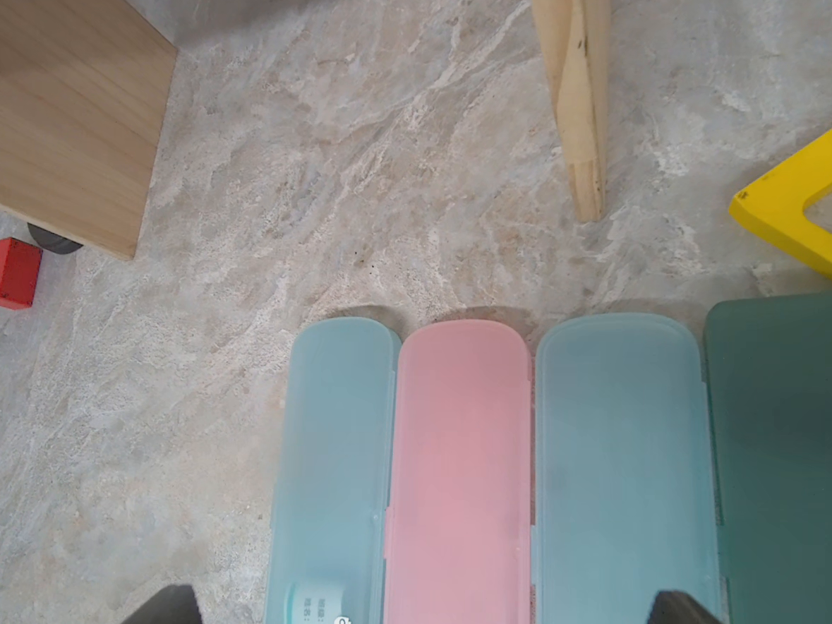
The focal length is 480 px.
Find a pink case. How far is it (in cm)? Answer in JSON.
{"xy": [457, 517], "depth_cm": 26.0}
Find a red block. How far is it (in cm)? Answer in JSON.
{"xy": [15, 258], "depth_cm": 46.1}
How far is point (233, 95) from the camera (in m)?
0.41
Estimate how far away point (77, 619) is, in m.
0.36
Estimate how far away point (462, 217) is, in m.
0.30
